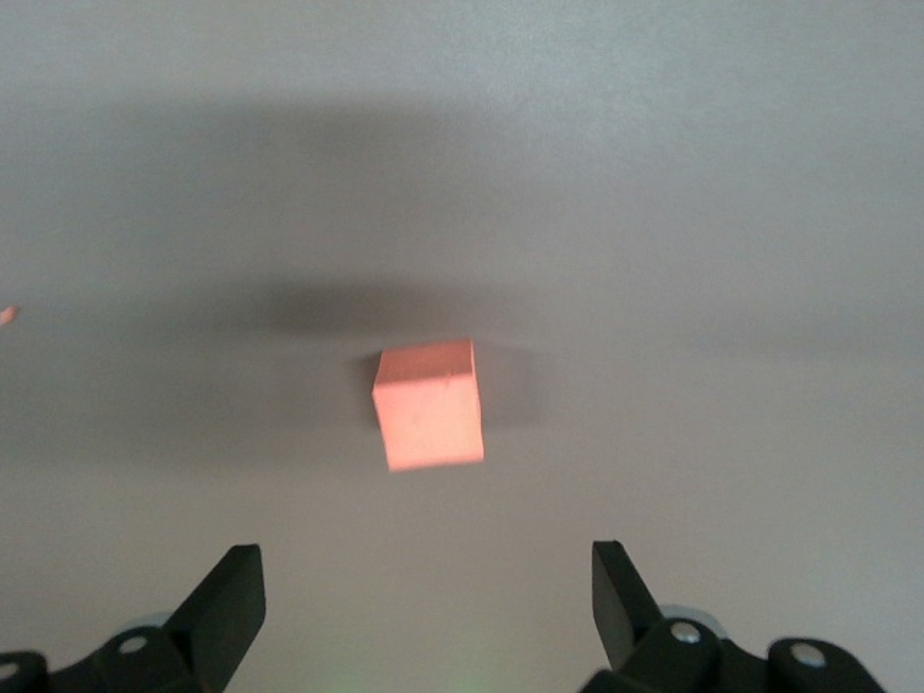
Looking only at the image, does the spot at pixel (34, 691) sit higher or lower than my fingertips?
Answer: lower
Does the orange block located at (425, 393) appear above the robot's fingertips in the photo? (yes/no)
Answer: yes
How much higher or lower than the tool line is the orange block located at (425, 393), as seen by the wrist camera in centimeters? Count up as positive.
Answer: 1.1
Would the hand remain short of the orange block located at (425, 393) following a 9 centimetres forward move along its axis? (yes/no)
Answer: yes
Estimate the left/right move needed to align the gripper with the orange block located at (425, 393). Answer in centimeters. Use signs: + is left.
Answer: 1.2
